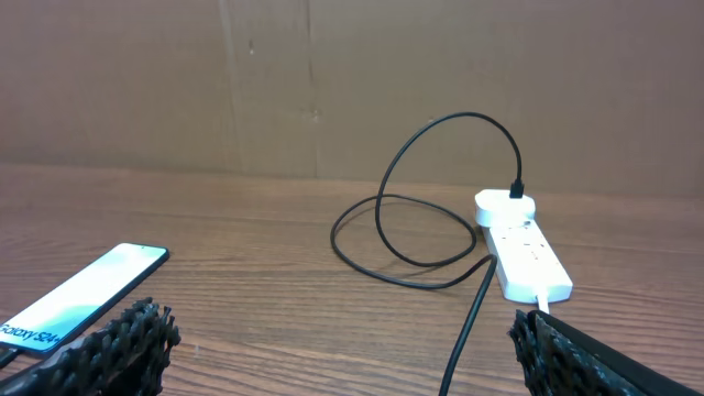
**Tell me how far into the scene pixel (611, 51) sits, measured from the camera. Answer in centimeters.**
Around 49.6 cm

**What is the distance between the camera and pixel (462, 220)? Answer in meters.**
Around 0.498 m

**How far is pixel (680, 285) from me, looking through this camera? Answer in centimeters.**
Around 37.3 cm

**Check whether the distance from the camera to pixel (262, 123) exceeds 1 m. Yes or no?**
No

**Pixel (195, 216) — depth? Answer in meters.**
Around 0.532 m

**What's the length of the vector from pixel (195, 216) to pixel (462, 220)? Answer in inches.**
Around 15.3 in

